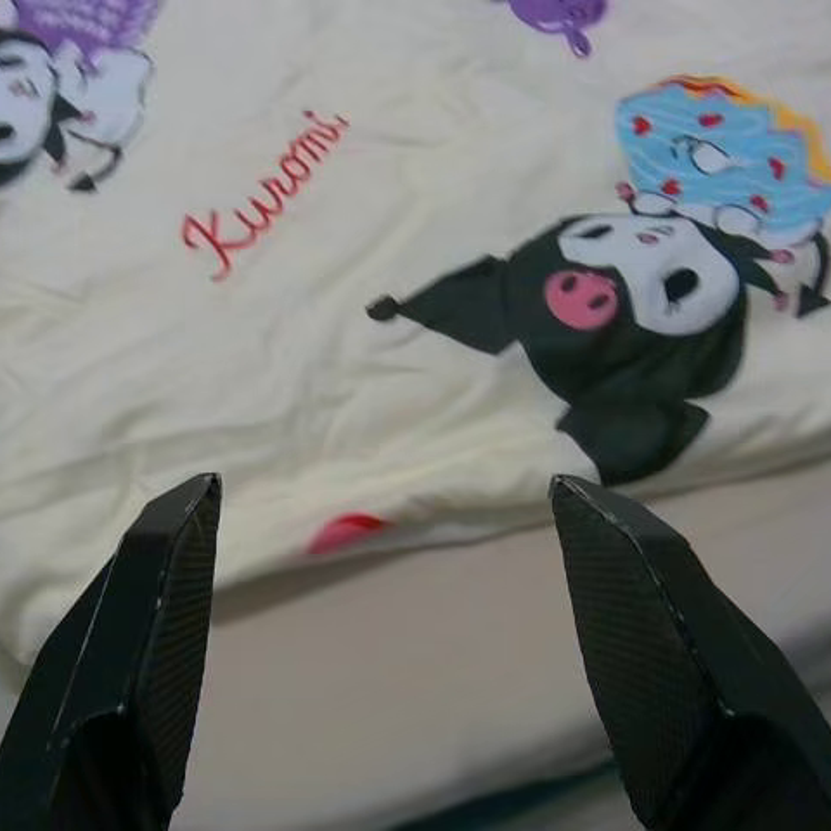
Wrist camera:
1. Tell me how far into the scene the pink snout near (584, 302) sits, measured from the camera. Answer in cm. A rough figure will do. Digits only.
39
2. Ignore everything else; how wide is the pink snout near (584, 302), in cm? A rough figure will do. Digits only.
4
